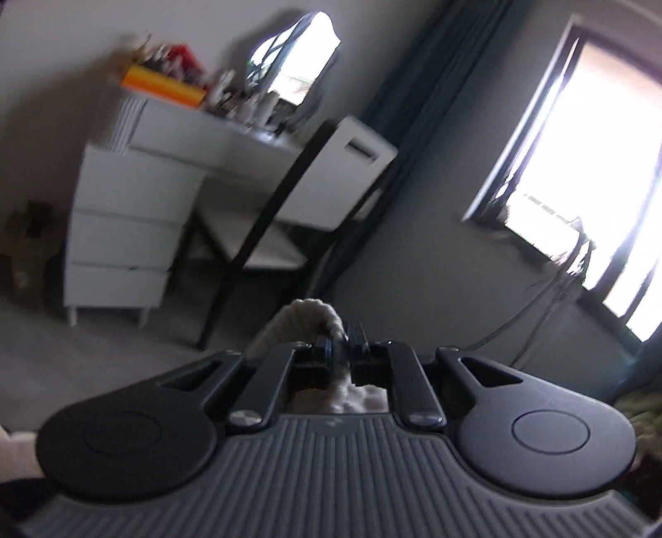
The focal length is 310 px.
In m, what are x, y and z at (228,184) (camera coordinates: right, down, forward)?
(-0.369, -0.235, 0.981)

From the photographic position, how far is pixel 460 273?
1388mm

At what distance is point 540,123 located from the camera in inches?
51.91

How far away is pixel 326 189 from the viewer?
1047mm

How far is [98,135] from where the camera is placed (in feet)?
2.092

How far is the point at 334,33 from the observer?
1.285 m

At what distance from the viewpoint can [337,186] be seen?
106.4 centimetres

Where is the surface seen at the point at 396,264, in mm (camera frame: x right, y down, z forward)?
(308, 52, 1589)

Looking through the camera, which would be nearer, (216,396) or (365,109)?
(216,396)

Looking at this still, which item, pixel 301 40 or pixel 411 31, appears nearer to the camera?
pixel 301 40

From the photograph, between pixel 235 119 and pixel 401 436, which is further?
pixel 235 119

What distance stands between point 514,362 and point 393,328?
0.635 meters

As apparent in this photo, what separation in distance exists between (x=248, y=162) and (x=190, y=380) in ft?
3.337

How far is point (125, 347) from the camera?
918 mm

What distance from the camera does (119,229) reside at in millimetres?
779

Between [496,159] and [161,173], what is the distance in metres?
1.502

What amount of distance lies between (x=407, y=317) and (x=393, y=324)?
0.276 ft

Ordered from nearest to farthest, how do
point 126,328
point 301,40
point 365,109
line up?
point 126,328 < point 301,40 < point 365,109

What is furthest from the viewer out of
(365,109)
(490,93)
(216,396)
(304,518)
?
(365,109)

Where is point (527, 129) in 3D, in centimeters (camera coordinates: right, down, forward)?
(103.8, -68.1, 135.5)

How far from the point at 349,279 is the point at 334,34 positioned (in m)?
1.340

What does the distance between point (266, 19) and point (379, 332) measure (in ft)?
5.259

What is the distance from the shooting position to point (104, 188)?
0.678 m
